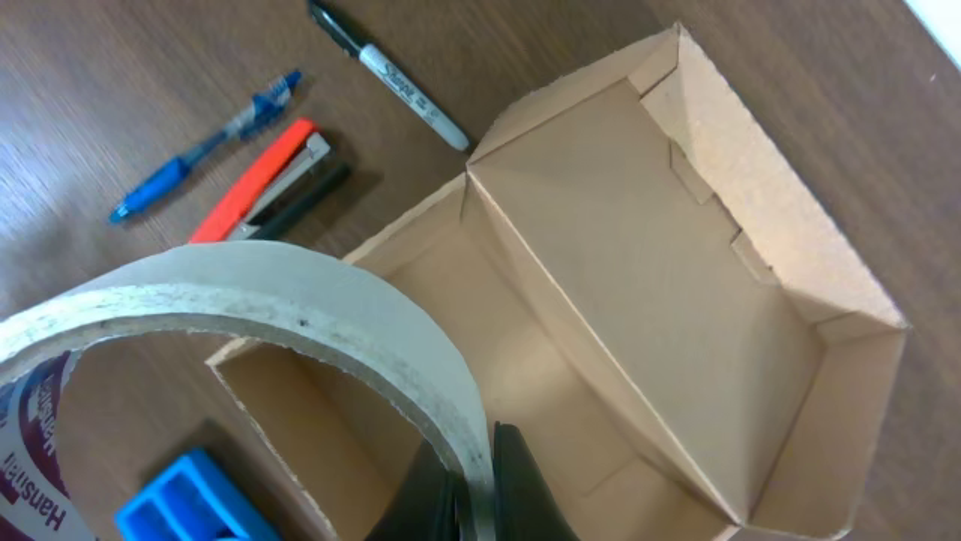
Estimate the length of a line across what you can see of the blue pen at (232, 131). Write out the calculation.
True size: about 14.2 cm
Edge pixels: (114, 223), (300, 80)
Size in the image = sqrt((300 - 114)^2 + (223 - 80)^2) = 235 px
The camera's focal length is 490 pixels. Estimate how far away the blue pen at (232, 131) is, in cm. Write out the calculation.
Depth = focal length * true size / size in the image = 490 * 14.2 / 235 = 29.6 cm
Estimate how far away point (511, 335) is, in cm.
29.9
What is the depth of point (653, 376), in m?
0.210
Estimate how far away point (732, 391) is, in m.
0.223
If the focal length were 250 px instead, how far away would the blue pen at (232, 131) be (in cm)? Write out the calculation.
Depth = focal length * true size / size in the image = 250 * 14.2 / 235 = 15.1 cm
